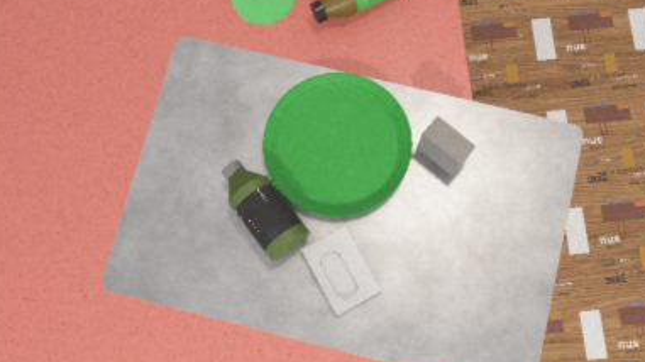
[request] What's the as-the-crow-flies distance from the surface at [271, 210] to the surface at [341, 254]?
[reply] Roughly 11.4 cm
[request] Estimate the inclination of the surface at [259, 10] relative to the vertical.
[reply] Roughly 90°
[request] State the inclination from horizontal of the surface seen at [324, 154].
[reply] Roughly 0°
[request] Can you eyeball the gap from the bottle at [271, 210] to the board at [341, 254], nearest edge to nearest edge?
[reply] Roughly 0.8 cm
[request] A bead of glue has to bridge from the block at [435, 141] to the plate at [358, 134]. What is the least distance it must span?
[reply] Roughly 0.7 cm
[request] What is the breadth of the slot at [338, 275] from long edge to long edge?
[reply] Roughly 3.2 cm
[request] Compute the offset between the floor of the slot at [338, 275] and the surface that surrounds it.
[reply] Roughly 0.7 cm
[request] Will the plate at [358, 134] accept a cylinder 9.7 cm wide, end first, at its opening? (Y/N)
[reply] Y
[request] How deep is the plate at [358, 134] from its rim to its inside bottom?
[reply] Roughly 1.4 cm
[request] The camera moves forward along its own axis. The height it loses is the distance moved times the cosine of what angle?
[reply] Roughly 14°
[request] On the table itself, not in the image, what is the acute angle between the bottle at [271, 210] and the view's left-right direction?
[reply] Roughly 53°
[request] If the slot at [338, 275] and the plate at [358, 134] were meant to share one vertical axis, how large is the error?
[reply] Roughly 18.5 cm
